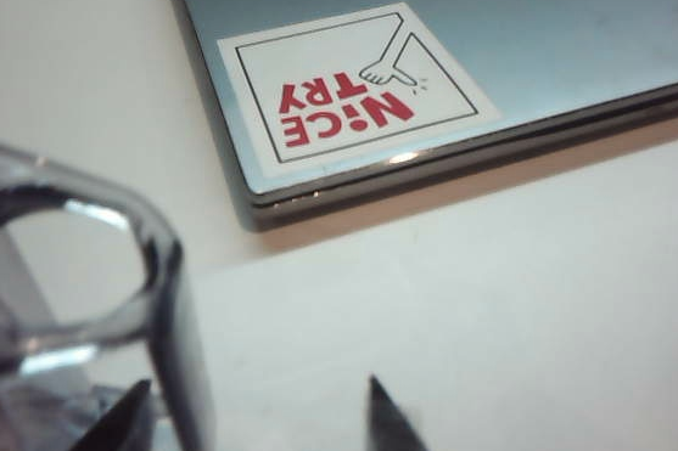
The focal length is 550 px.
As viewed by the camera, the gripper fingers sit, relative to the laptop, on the left.
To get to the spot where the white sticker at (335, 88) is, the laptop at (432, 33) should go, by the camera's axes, 1.7 inches left, 1.1 inches down and 0.9 inches back.
